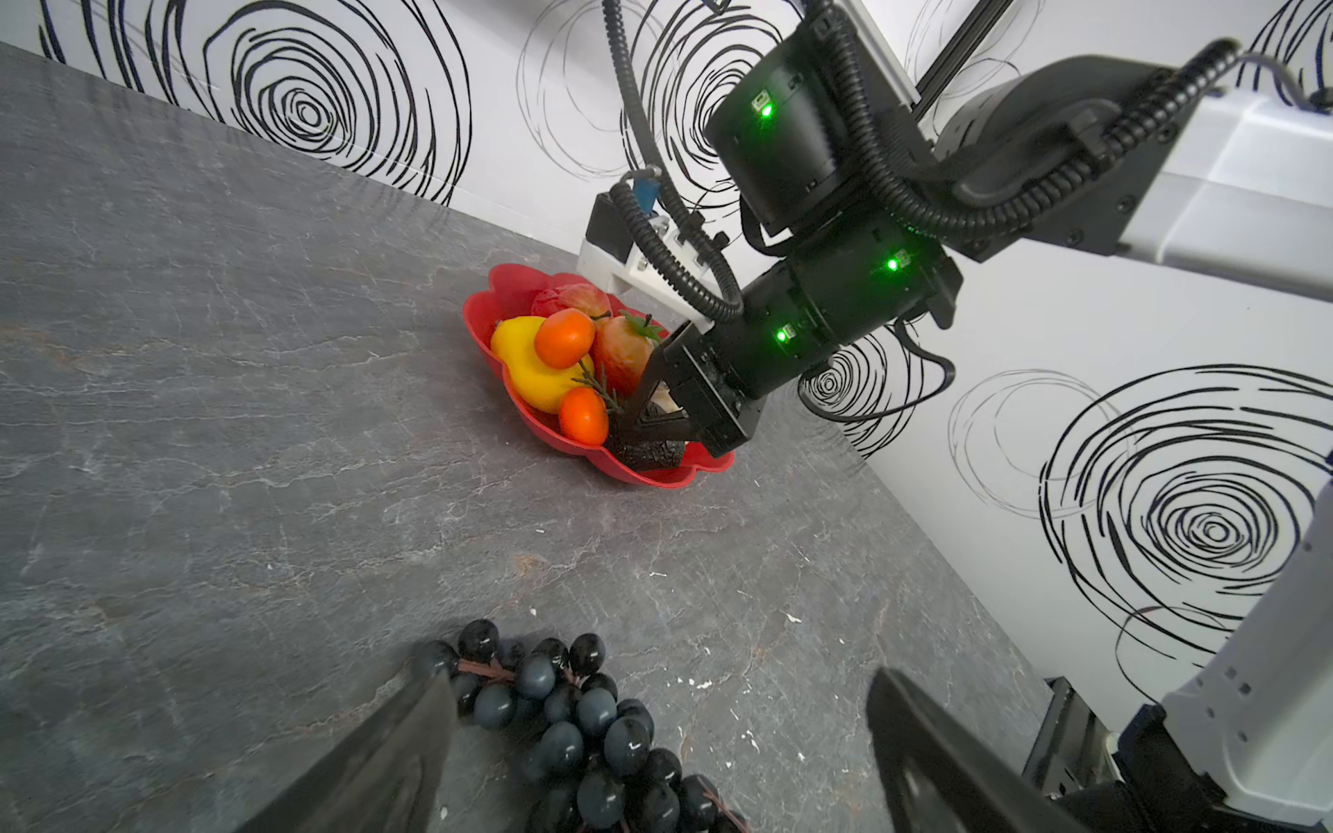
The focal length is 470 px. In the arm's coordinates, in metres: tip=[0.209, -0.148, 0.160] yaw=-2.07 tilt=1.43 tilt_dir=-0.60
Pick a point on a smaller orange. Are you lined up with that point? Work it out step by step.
Smaller orange: at (584, 417)
Going straight down, the gripper lands: below the picture
Gap right in the picture ≈ 0.007 m
Gap up in the picture ≈ 0.215 m
Picture right, in the arm's axes = (cos(yaw), sin(yaw)) = (cos(-2.07), sin(-2.07)) = (-0.479, -0.878)
Picture up, in the arm's axes = (-sin(yaw), cos(yaw)) = (0.878, -0.479)
Move = gap right × picture right + gap up × picture up = 0.007 × (-0.479, -0.878) + 0.215 × (0.878, -0.479) = (0.185, -0.109) m
New position = tip + move = (0.209, -0.148) + (0.185, -0.109) = (0.394, -0.257) m
Distance to move = √(0.185² + (-0.109)²) = 0.215 m
Lined up (within 0.02 m)? 0.215 ≥ 0.02, so no
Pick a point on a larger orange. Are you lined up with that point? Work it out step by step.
Larger orange: at (564, 337)
Going straight down, the gripper lands: below the picture
Gap right in the picture ≈ -0.027 m
Gap up in the picture ≈ 0.243 m
Picture right, in the arm's axes = (cos(yaw), sin(yaw)) = (cos(-2.07), sin(-2.07)) = (-0.479, -0.878)
Picture up, in the arm's axes = (-sin(yaw), cos(yaw)) = (0.878, -0.479)
Move = gap right × picture right + gap up × picture up = -0.027 × (-0.479, -0.878) + 0.243 × (0.878, -0.479) = (0.226, -0.093) m
New position = tip + move = (0.209, -0.148) + (0.226, -0.093) = (0.435, -0.241) m
Distance to move = √(0.226² + (-0.093)²) = 0.244 m
Lined up (within 0.02 m)? 0.244 ≥ 0.02, so no
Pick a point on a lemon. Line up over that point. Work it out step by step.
Lemon: at (530, 372)
Going straight down, the gripper lands: below the picture
Gap right in the picture ≈ -0.036 m
Gap up in the picture ≈ 0.244 m
Picture right, in the arm's axes = (cos(yaw), sin(yaw)) = (cos(-2.07), sin(-2.07)) = (-0.479, -0.878)
Picture up, in the arm's axes = (-sin(yaw), cos(yaw)) = (0.878, -0.479)
Move = gap right × picture right + gap up × picture up = -0.036 × (-0.479, -0.878) + 0.244 × (0.878, -0.479) = (0.231, -0.085) m
New position = tip + move = (0.209, -0.148) + (0.231, -0.085) = (0.440, -0.233) m
Distance to move = √(0.231² + (-0.085)²) = 0.246 m
Lined up before the move (within 0.02 m)? 0.246 ≥ 0.02, so no
